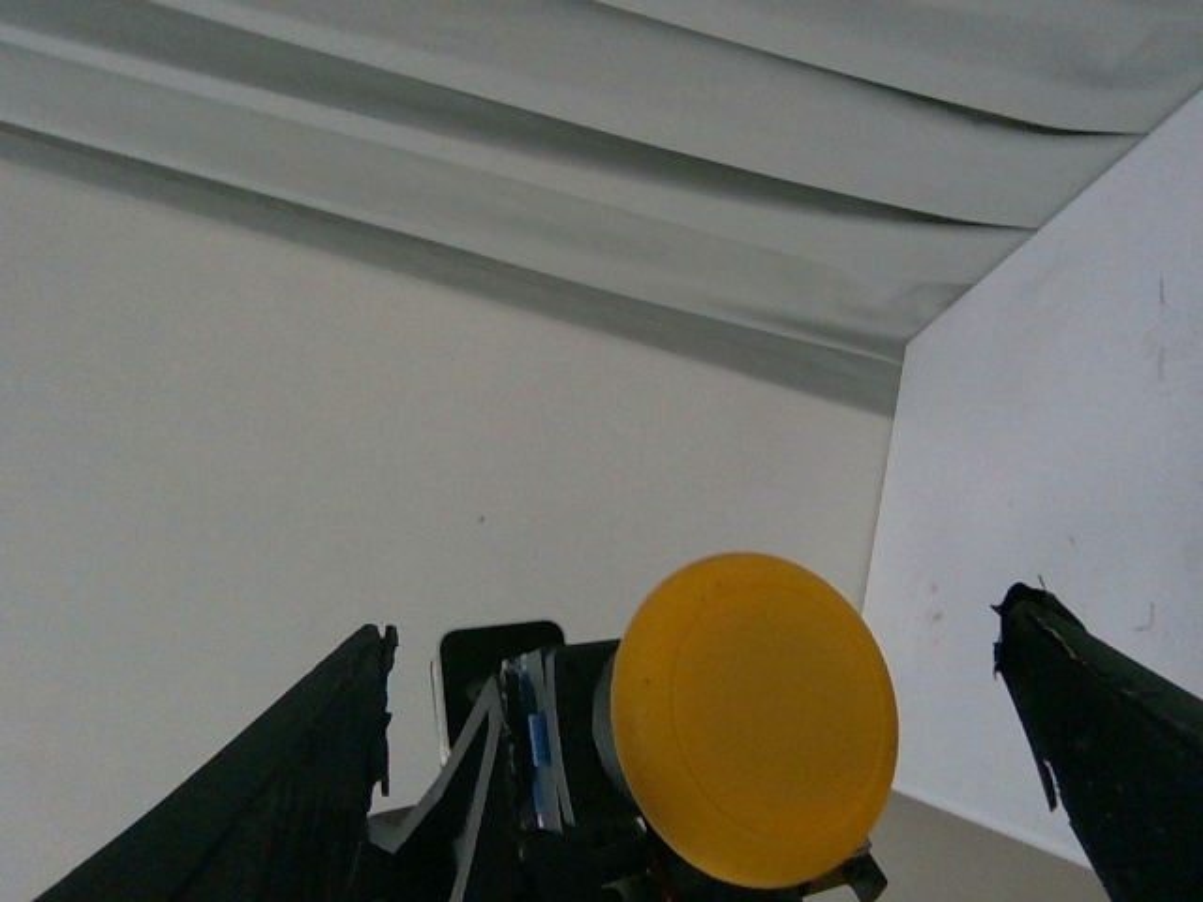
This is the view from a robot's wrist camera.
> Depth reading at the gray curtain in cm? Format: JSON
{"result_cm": 61.2}
